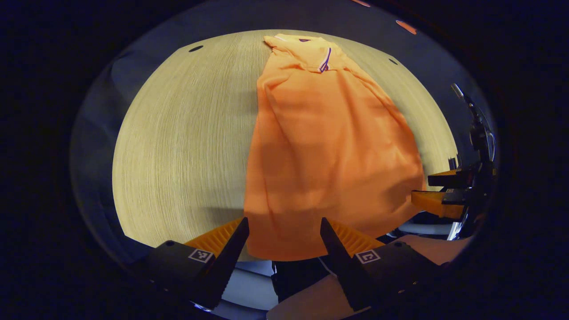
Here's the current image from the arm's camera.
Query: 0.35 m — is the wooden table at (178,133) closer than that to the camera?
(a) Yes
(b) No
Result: (a)
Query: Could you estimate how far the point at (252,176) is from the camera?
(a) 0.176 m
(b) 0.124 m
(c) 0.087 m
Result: (a)
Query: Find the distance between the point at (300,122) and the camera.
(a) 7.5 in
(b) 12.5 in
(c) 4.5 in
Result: (a)
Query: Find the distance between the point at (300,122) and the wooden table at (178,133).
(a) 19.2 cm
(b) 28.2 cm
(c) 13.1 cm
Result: (a)
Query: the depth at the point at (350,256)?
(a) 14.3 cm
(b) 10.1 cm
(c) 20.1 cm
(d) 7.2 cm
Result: (d)
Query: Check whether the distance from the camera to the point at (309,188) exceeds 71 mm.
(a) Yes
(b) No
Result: (a)
